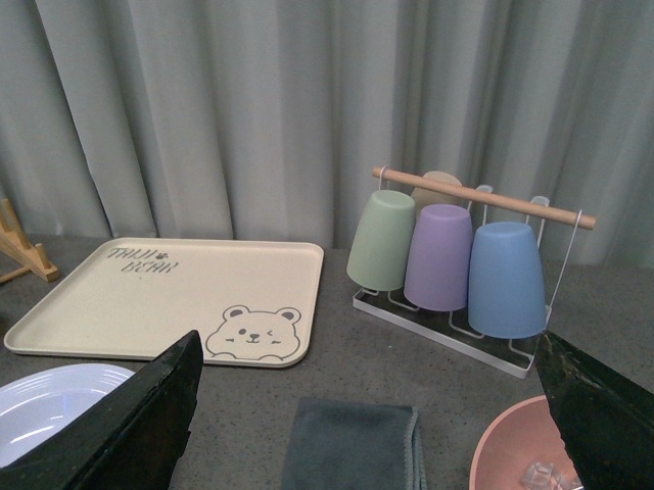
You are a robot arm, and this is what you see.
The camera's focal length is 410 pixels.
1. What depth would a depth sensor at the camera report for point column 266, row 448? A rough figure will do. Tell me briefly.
It's roughly 0.38 meters from the lens.
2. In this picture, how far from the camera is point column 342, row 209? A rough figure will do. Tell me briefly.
0.70 meters or so.
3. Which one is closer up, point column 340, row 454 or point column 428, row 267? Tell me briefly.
That's point column 340, row 454.
